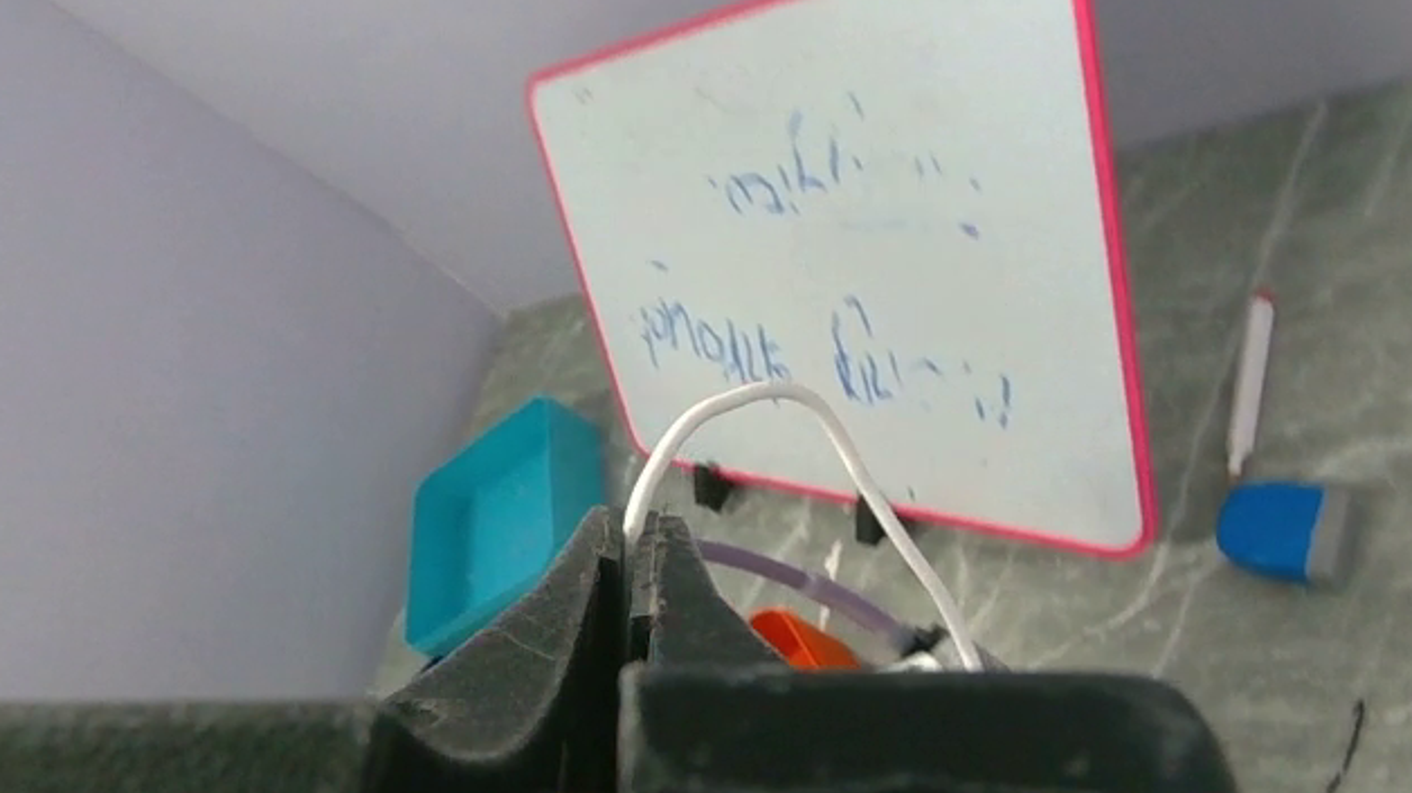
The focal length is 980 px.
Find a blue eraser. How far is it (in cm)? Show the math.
Position in the image: (1282, 515)
Opposite edges: (1280, 579), (1287, 483)
Size in the image = sqrt((1287 - 1280)^2 + (579 - 483)^2) = 96 px
Real size: about 4.6 cm
Distance = focal length * real size / size in the image = 980 * 4.6 / 96 = 47.0 cm
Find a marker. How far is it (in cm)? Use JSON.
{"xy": [1255, 347], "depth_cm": 50.9}
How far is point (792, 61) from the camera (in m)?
0.50
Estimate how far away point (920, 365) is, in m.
0.52
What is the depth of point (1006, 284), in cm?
46.0
